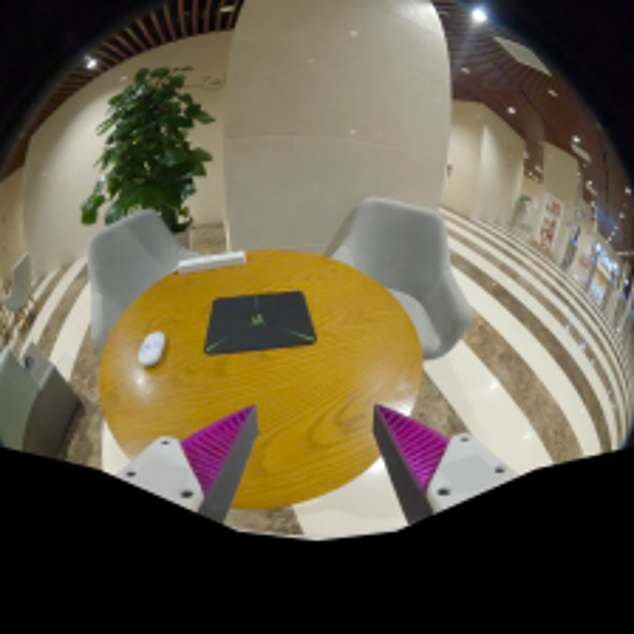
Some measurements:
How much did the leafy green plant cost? I can't tell its price from a photo.
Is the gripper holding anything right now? No, it's empty
In the actual world, the wide pale column seen at (x=338, y=128) is how far from the white mouse seen at (x=151, y=349), in meters? Number only. 1.241
depth of pixel (x=414, y=131)
Measure in meters. Number only. 1.085
Range to the white mouse seen at (x=151, y=349), in meters? Number only. 0.447
Please report the distance between the lens and the spot seen at (x=148, y=148). Measure in meters. Number only. 0.947
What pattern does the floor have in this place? Light and brown stripes
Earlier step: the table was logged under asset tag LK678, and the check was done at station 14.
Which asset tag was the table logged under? LK678
